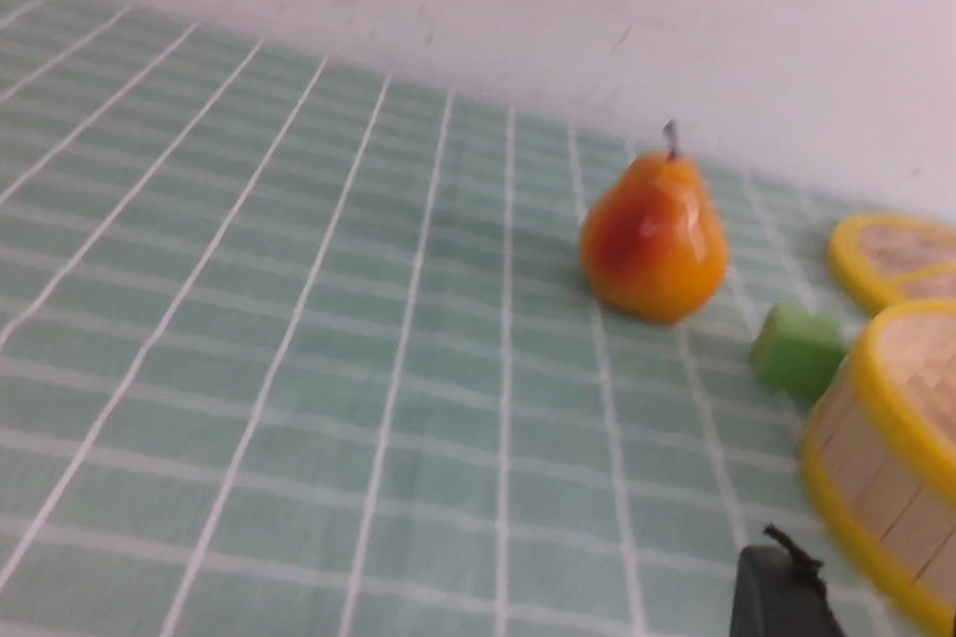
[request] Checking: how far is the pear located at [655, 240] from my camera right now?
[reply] about 0.433 meters
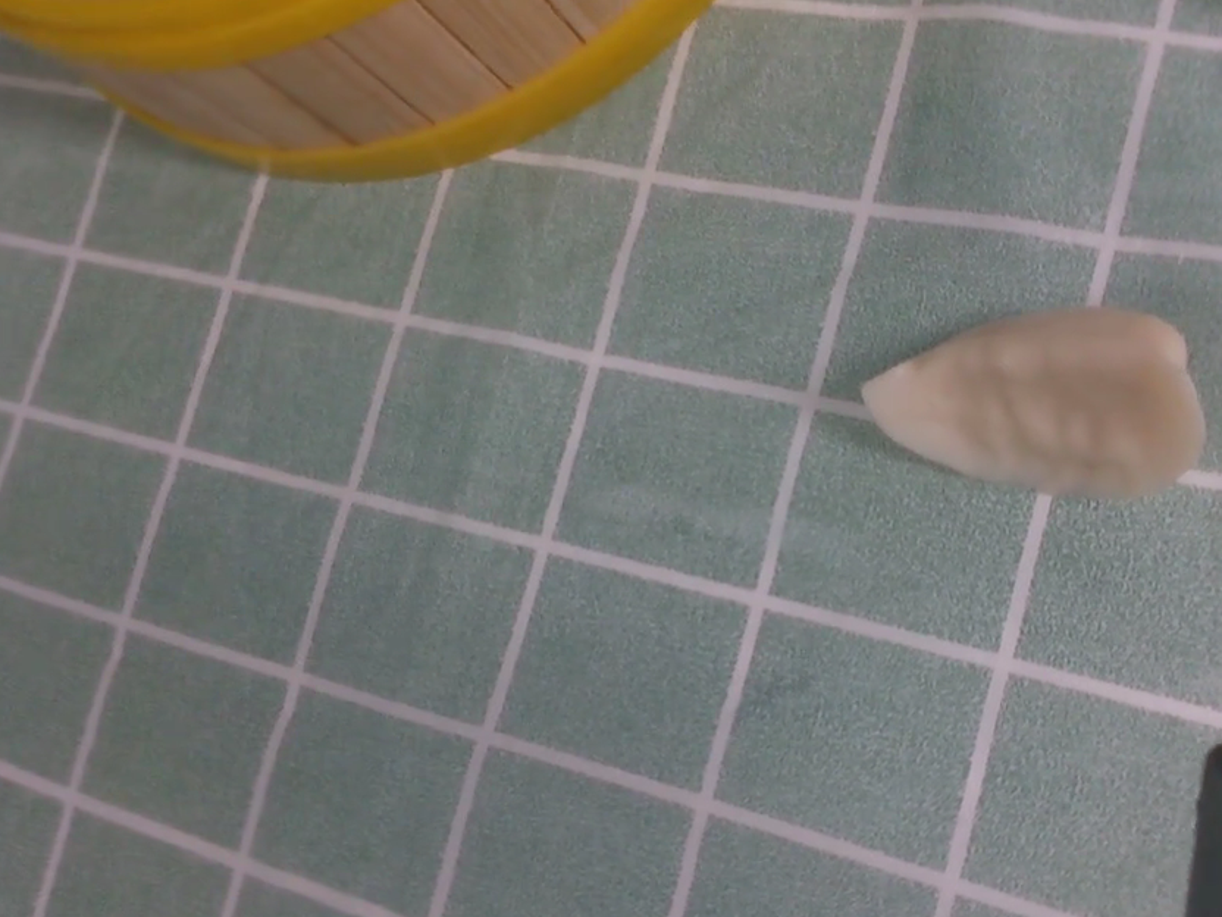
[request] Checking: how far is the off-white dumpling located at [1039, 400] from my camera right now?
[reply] about 0.228 meters
